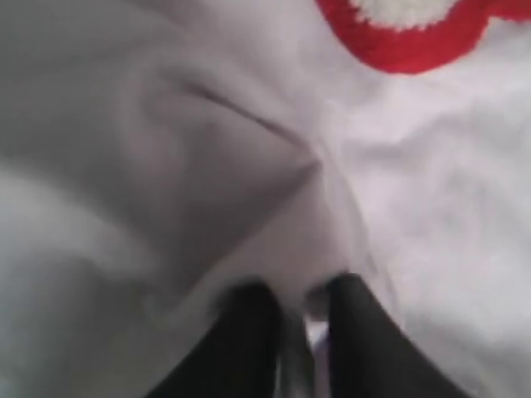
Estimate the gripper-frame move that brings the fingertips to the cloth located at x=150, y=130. left by 3.3 centimetres, then up by 3.0 centimetres, then forward by 2.7 centimetres
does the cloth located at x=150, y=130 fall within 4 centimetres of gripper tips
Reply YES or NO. NO
